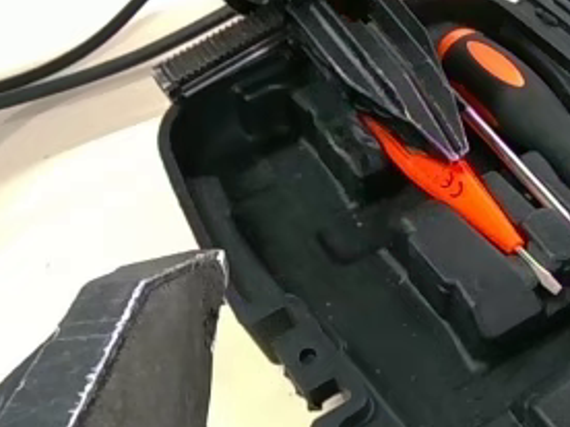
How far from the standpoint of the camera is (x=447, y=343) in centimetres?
23.1

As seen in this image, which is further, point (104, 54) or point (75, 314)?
point (104, 54)

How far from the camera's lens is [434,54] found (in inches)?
10.46

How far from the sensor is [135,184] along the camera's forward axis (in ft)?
1.03

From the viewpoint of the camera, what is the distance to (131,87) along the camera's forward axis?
13.87 inches

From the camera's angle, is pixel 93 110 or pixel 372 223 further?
pixel 93 110

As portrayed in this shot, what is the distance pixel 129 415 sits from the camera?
0.07 m

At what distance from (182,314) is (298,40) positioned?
0.668 ft

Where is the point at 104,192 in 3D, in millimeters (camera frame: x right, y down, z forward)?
(-64, -7, 313)

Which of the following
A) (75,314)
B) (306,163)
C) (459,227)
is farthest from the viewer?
(306,163)

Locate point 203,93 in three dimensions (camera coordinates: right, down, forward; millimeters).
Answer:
(-26, -40, 285)

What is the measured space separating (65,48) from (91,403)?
0.33 metres

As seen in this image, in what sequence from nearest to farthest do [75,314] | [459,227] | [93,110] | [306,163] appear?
1. [75,314]
2. [459,227]
3. [306,163]
4. [93,110]

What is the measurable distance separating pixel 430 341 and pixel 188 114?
0.371 ft

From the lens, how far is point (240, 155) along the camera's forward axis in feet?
0.95

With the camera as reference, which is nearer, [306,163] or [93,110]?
[306,163]

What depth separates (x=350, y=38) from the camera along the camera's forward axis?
269 millimetres

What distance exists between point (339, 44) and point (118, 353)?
210 millimetres

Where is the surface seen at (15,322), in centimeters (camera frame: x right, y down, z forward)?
(-8.6, 3.6, 28.0)

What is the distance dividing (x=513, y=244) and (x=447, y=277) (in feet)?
0.08

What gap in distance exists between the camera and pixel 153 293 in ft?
0.27

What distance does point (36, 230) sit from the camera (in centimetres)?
30.7

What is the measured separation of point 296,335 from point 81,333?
0.494 ft
